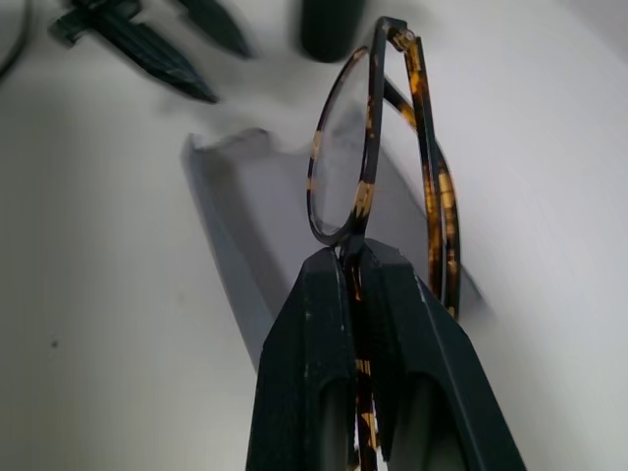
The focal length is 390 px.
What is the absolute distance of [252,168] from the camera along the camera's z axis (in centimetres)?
25.0

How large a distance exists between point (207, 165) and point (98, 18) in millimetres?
97

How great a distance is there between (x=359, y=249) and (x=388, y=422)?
3.6 cm

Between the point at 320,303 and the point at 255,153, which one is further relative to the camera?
the point at 255,153

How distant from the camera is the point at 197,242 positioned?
219 millimetres

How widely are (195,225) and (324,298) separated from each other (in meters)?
0.169

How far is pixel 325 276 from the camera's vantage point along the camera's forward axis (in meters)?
0.076

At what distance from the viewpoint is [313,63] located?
0.314 metres

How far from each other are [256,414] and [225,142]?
221 millimetres

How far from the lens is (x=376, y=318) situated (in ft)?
0.227

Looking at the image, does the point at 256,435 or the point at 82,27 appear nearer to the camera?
the point at 256,435

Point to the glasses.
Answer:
(371, 152)

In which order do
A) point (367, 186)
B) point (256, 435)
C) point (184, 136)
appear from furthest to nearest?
point (184, 136)
point (367, 186)
point (256, 435)

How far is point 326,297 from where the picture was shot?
0.070 metres

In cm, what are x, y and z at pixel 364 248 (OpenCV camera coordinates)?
(1.2, 0.3, 8.7)

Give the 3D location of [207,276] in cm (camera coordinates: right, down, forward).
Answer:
(-5.5, 2.2, 20.9)

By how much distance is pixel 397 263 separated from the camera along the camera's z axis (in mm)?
77

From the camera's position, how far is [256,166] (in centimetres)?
25.1
